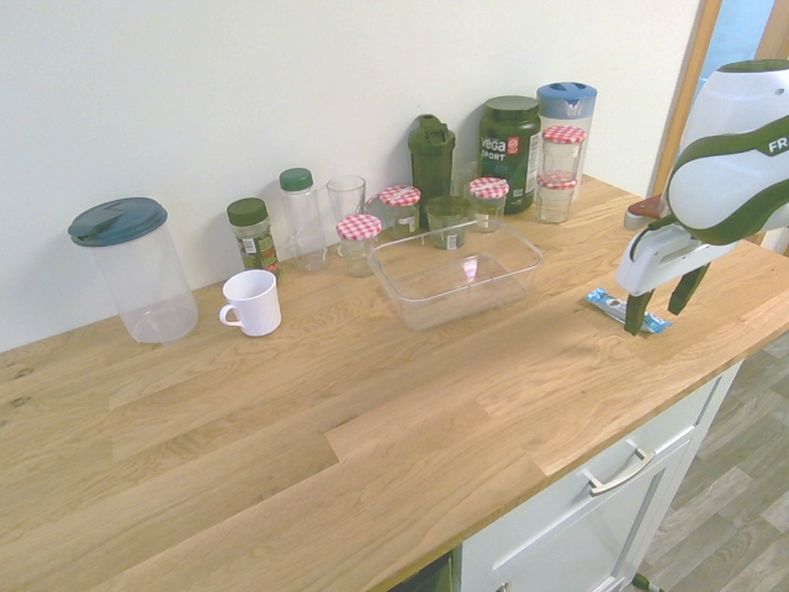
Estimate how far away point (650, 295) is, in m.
0.63
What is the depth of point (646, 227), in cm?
55.8
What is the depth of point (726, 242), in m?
0.45
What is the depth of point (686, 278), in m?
0.68
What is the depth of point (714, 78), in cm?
49.6
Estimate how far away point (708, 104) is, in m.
0.50
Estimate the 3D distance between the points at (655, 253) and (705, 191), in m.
0.14
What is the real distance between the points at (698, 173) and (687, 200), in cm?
2.6
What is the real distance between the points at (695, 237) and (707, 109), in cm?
15.0
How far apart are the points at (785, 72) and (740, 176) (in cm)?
14.9
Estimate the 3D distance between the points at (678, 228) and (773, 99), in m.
0.16
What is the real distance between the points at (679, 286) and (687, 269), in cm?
8.1
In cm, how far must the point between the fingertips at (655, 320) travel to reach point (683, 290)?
5.6
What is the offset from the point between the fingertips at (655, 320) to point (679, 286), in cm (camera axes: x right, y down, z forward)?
3.1, -4.8, -0.9
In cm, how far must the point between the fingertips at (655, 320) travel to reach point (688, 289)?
6.1
